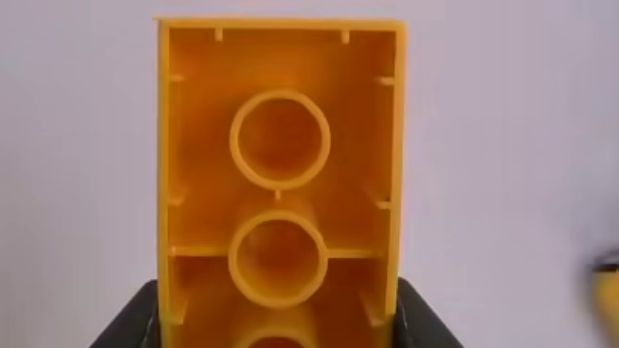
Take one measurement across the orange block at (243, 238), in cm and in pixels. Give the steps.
Real span ~ 3.4 cm
Endpoints: (157, 238), (398, 238)
Span in pixels = 398 - 157 = 241 px
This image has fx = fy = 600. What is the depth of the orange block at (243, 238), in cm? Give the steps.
Depth = focal length * real span / span in pixels = 600 * 3.4 / 241 = 8.5 cm
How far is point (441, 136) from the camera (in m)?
0.315
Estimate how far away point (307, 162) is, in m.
0.084
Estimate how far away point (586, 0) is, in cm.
38.7
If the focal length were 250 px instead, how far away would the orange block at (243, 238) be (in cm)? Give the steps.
Depth = focal length * real span / span in pixels = 250 * 3.4 / 241 = 3.5 cm
